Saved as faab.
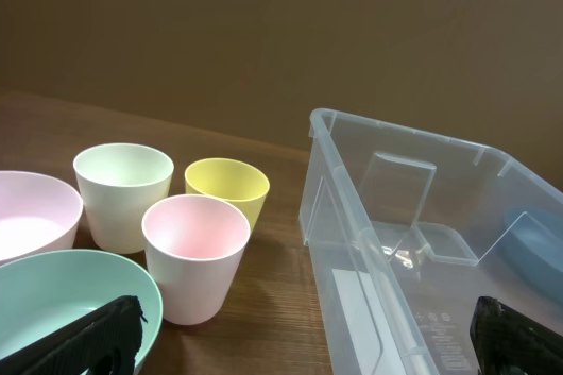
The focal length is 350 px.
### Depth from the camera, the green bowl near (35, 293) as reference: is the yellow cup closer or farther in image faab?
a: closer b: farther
b: farther

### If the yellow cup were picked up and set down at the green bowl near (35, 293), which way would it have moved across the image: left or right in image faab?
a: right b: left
b: left

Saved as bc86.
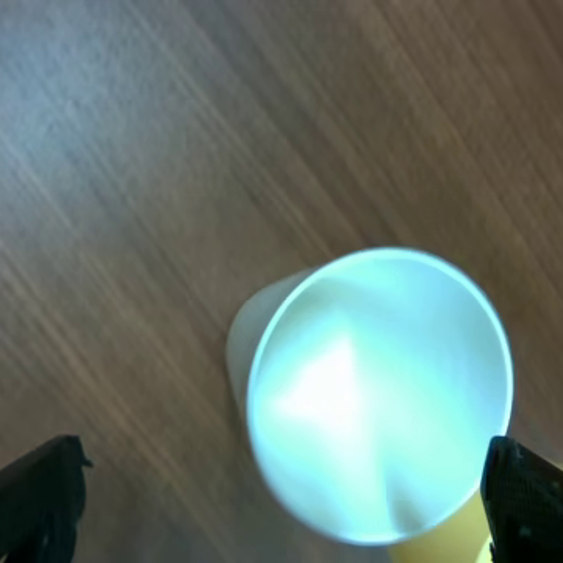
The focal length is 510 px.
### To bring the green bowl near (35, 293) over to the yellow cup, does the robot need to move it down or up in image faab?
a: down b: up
b: up

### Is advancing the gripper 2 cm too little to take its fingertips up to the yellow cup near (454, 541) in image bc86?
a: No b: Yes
b: Yes

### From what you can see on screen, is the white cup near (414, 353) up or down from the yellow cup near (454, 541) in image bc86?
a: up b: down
a: up

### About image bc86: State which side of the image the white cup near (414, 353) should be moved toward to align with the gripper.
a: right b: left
b: left

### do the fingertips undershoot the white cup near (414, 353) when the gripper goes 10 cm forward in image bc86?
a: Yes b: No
b: No

